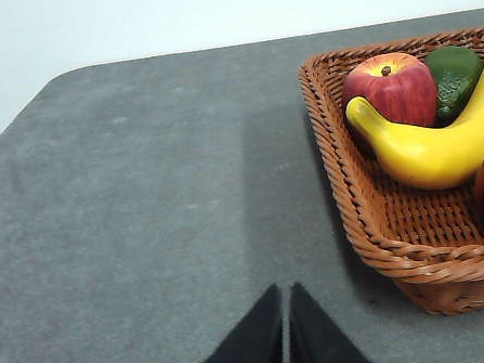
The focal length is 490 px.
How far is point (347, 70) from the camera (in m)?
0.44
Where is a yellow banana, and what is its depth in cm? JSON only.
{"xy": [423, 157], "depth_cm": 30.2}
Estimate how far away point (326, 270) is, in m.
0.30
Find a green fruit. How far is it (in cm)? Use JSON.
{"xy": [455, 66], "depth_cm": 38.5}
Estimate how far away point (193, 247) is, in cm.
33.1
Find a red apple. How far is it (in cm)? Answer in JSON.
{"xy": [397, 82], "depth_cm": 34.0}
